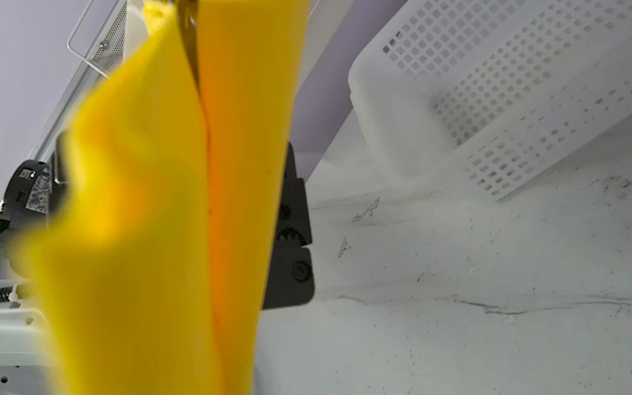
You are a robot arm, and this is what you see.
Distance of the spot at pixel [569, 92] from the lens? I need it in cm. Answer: 34.8
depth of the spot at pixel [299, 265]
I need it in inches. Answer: 6.4
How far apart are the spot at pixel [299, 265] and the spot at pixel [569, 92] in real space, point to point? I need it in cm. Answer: 27.6
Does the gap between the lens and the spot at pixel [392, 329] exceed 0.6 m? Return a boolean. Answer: False
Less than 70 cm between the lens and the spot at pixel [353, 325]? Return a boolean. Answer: True
